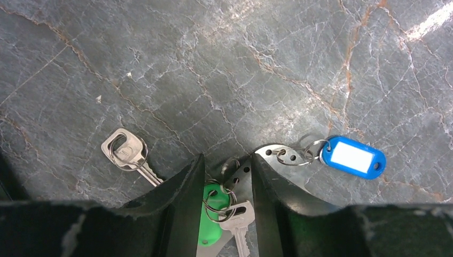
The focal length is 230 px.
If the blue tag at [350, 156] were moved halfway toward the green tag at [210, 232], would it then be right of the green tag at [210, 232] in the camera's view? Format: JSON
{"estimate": "yes"}
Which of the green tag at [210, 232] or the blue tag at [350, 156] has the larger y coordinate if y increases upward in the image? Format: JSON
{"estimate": "the blue tag"}
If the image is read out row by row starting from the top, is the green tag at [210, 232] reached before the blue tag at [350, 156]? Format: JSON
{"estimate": "no"}
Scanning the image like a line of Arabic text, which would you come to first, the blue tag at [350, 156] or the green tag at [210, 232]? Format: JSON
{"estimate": "the blue tag"}
